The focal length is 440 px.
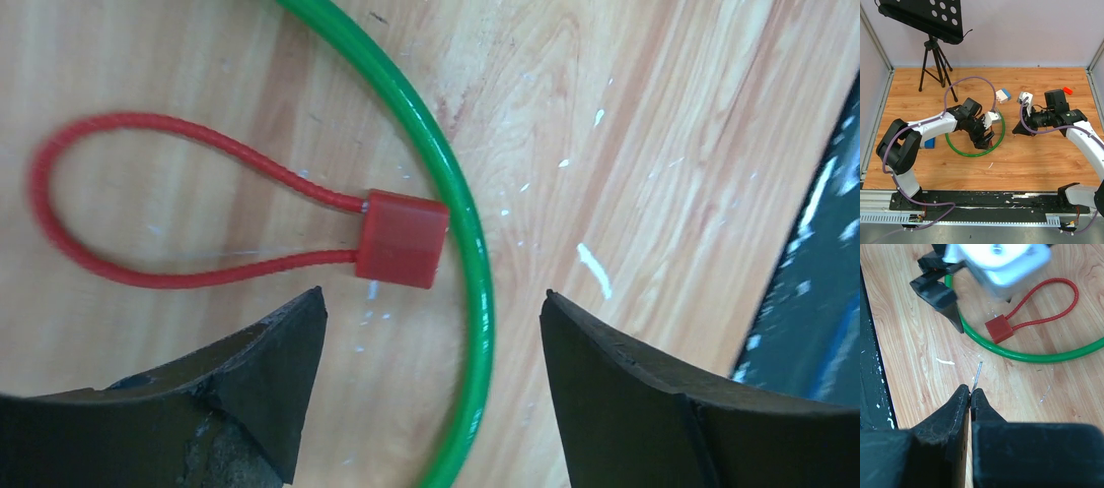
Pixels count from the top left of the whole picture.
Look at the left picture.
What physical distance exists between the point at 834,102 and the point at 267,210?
28.8cm

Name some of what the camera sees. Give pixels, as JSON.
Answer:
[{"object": "green cable ring", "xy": [467, 233]}]

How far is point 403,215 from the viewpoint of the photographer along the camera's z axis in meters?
0.165

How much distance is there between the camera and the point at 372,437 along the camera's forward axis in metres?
0.197

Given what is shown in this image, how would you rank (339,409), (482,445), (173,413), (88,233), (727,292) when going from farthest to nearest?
1. (727,292)
2. (482,445)
3. (339,409)
4. (88,233)
5. (173,413)

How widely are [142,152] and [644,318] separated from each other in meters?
0.232

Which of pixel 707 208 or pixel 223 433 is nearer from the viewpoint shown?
pixel 223 433

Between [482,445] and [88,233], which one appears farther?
[482,445]

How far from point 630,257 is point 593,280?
0.073 ft

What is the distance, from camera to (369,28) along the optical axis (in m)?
0.163

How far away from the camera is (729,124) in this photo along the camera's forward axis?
0.703 feet

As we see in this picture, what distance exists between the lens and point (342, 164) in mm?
170

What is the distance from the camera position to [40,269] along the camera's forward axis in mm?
151

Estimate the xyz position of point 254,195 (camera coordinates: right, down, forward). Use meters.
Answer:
(-0.069, -0.020, 0.164)

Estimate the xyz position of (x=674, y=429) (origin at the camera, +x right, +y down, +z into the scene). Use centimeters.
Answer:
(3.7, 2.8, 6.8)

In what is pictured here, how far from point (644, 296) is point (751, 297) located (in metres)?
0.073

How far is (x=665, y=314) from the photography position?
22.7cm

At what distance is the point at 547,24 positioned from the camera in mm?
181
